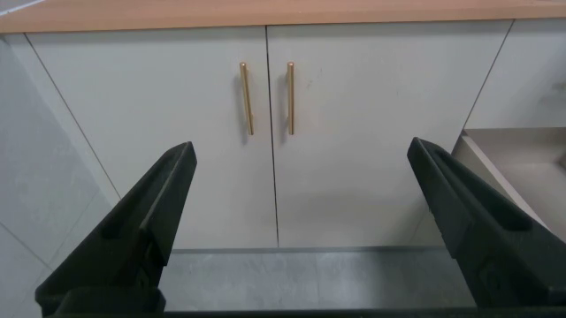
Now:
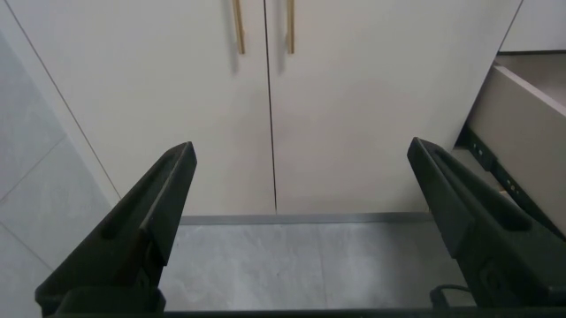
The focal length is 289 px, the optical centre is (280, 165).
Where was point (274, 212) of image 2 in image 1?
[276, 245]
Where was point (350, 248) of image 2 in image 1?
[344, 276]
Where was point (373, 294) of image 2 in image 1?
out of view
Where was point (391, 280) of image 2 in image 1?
[379, 306]
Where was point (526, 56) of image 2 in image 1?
[489, 129]
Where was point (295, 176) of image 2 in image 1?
[295, 218]
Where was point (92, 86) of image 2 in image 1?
[124, 152]
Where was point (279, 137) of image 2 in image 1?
[281, 189]
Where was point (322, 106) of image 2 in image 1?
[318, 167]
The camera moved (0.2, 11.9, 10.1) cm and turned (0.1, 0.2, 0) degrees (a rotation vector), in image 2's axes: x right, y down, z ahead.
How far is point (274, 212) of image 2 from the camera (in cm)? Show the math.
In image 1: (276, 245)
Lens distortion: small
Without the rotation = (276, 245) rotated by (-0.1, -0.2, 0) degrees = (275, 246)
Parallax in y = 246 - 212 = 34 px
Pixels from centre = 246 - 165 = 81 px
Depth = (focal length * move down - pixels from centre * move ahead) / parallax = (289 * 11.9 - 81 * 10.1) / 34 = (3439.1 - 818.1) / 34 = 2621 / 34 = 77.1 cm
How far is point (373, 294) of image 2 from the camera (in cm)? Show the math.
In image 1: out of view, so can't triangulate
Depth ≈ 70.7 cm
